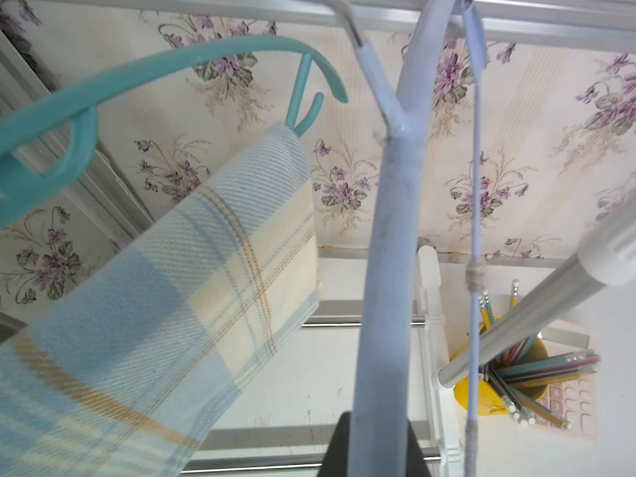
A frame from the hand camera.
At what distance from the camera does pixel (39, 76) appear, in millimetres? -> 408 millimetres
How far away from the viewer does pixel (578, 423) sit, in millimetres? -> 401 millimetres
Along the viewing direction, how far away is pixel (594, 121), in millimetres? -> 350 millimetres
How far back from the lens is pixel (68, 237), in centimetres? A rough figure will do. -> 49 centimetres
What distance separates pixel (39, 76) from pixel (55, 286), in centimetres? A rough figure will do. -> 23 centimetres
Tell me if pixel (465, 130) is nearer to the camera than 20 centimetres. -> No
